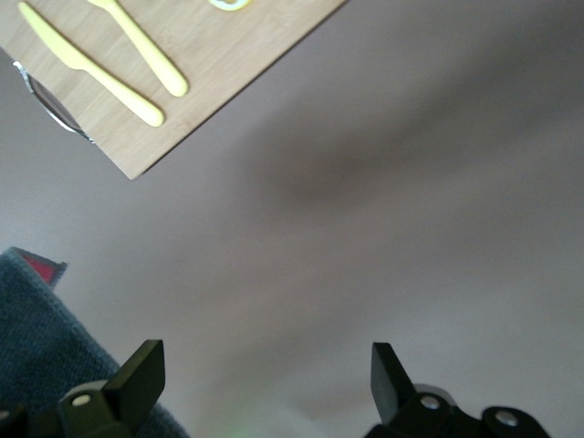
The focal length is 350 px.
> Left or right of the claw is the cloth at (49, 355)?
Should be left.
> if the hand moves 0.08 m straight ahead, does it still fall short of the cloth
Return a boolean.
False
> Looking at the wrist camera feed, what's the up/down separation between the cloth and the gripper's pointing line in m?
Jog 0.02 m down.
